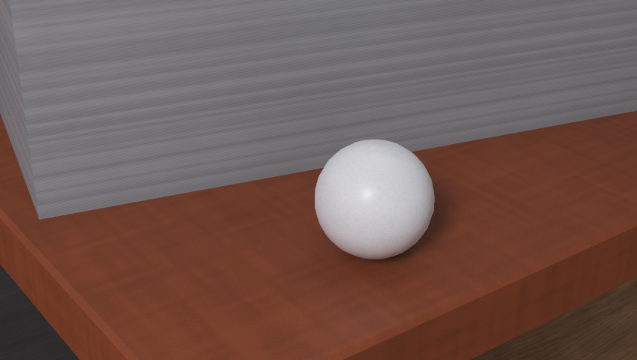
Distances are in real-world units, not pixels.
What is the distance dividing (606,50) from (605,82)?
1.7cm

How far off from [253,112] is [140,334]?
0.12 metres

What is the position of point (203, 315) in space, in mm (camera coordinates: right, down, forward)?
(-38, 45, 320)

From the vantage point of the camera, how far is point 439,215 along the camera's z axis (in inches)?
15.03

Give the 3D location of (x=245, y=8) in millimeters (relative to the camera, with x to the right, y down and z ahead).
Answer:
(-28, -66, 372)

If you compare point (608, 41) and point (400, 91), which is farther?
point (608, 41)

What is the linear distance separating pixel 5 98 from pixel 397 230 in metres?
0.19

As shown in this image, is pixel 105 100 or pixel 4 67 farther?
pixel 4 67

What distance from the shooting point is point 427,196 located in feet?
1.10

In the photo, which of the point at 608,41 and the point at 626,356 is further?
the point at 626,356

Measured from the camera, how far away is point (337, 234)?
0.34m

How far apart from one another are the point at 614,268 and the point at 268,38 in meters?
0.16

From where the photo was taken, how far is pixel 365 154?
1.095 feet

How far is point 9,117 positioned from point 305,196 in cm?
13.6

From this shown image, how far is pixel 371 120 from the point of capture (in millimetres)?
418

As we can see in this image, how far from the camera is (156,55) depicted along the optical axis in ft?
1.20

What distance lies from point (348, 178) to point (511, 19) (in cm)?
13.9

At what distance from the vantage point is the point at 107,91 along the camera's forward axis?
1.194ft

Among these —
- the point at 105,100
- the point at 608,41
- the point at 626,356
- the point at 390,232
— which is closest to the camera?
the point at 390,232

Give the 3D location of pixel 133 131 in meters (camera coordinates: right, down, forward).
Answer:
(-0.071, -0.019, 0.375)

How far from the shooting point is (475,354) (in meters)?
0.35

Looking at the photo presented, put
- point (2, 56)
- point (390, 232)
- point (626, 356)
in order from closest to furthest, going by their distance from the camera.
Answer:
point (390, 232) < point (2, 56) < point (626, 356)

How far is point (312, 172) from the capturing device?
0.41 metres
